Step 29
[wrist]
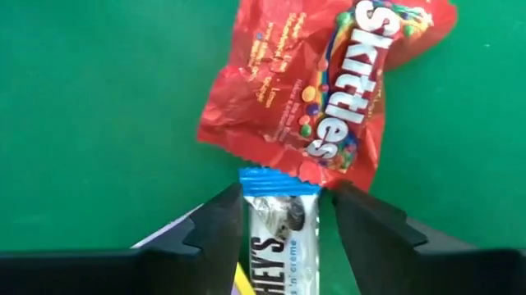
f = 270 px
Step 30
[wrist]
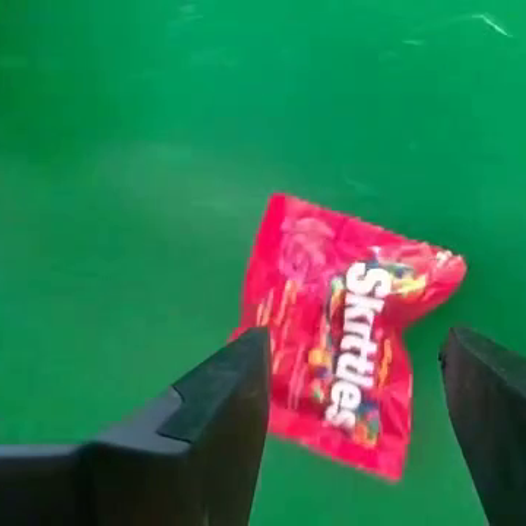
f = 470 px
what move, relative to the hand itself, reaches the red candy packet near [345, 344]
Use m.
0.002 meters left, 0.022 meters down, 0.037 meters forward
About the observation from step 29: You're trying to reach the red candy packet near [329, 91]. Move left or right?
Right
